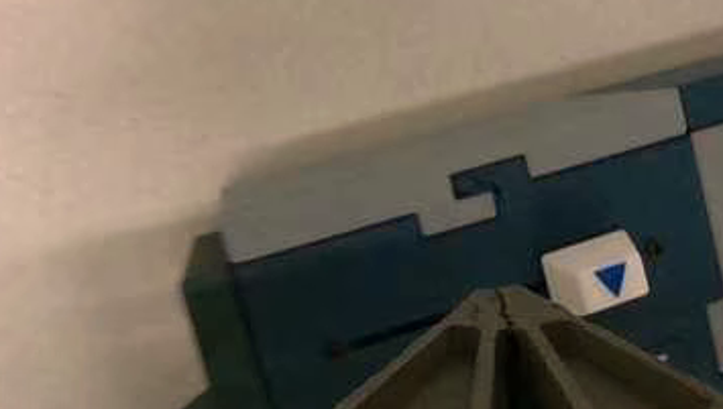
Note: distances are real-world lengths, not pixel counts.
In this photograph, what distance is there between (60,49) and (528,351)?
0.178 meters

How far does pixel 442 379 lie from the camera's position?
0.335 ft

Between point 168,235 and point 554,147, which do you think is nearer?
point 554,147

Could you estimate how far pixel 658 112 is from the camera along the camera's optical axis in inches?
7.10

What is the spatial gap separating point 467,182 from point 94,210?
4.67 inches

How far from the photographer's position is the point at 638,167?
18.1 centimetres

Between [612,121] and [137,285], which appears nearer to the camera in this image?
[612,121]

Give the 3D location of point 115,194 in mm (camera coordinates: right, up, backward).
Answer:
(-67, 3, -249)

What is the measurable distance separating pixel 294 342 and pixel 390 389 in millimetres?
76

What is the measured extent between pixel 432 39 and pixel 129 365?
12.6cm

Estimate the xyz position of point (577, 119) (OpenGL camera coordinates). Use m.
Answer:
(0.045, 0.018, -0.178)

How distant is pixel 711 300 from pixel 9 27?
0.191m

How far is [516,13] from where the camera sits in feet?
0.857

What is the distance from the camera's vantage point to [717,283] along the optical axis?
0.186 m

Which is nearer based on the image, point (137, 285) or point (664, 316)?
point (664, 316)

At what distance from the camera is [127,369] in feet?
0.829

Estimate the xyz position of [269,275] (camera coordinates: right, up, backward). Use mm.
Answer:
(-17, -13, -171)

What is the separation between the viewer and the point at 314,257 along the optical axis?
0.563ft

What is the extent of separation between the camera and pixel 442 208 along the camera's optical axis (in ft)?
0.574

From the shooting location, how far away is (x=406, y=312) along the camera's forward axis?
0.574ft
